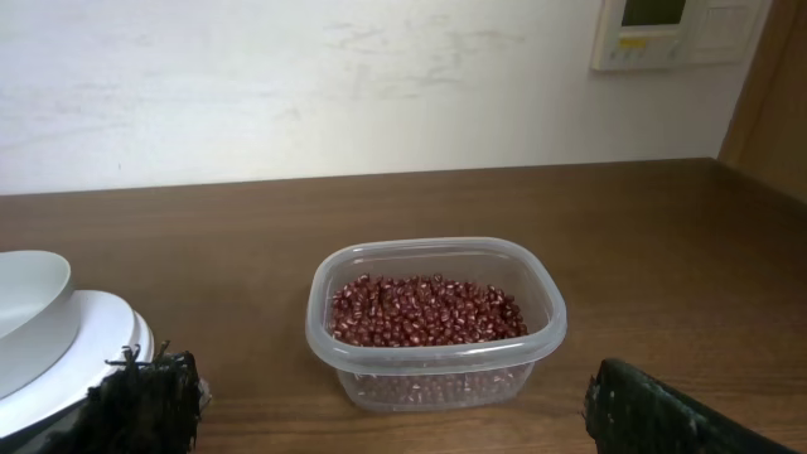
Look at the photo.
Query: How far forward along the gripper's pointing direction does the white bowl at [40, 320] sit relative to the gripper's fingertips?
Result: roughly 12.5 cm
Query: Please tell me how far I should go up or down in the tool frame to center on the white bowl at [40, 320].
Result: 8.2 cm down
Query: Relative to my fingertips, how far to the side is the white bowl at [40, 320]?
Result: 21.7 cm to the left
